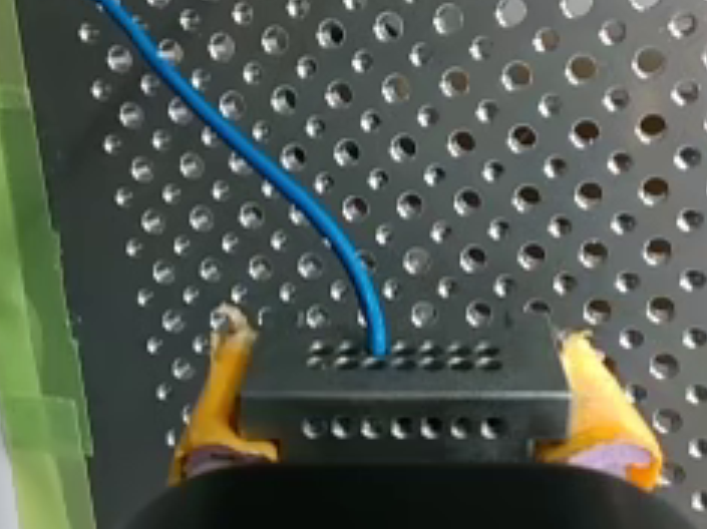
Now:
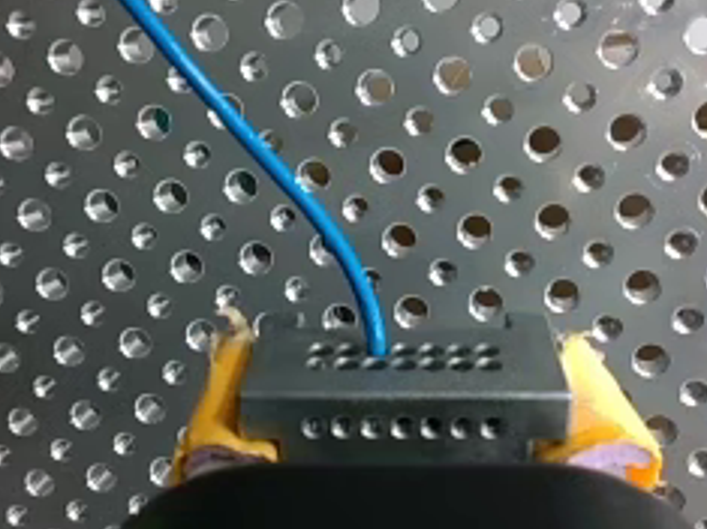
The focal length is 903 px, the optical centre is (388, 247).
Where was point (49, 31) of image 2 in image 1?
[264, 19]
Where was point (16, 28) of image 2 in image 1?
[238, 15]
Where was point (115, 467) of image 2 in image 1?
hidden
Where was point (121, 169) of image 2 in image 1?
[311, 129]
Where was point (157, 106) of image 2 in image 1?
[343, 82]
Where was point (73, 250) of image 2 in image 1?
[269, 191]
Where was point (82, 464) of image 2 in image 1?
hidden
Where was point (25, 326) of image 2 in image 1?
[227, 246]
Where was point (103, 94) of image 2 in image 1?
[301, 70]
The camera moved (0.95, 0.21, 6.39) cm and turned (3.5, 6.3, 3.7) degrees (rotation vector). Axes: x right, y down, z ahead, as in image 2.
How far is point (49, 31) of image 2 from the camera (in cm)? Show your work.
In image 1: (264, 19)
Lens distortion: small
Corrected for the turn = (264, 19) rotated by (-3.5, -6.3, -3.7) degrees = (150, 84)
Shift in x = 150 − 49 = 101 px
Pixels from centre = 150 − 388 = -238 px
Depth = (focal length × move right − pixels from centre × move ahead) ÷ shift = (903 × 0.95 − (-238) × 6.39) ÷ 101 = (857.85 − (-1520.82)) ÷ 101 = 2378.67 ÷ 101 = 23.6 cm
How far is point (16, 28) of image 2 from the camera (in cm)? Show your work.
In image 1: (238, 15)
Lens distortion: small
Corrected for the turn = (238, 15) rotated by (-3.5, -6.3, -3.7) degrees = (123, 81)
Shift in x = 123 − 16 = 107 px
Pixels from centre = 123 − 388 = -265 px
Depth = (focal length × move right − pixels from centre × move ahead) ÷ shift = (903 × 0.95 − (-265) × 6.39) ÷ 107 = (857.85 − (-1693.35)) ÷ 107 = 2551.2 ÷ 107 = 23.8 cm
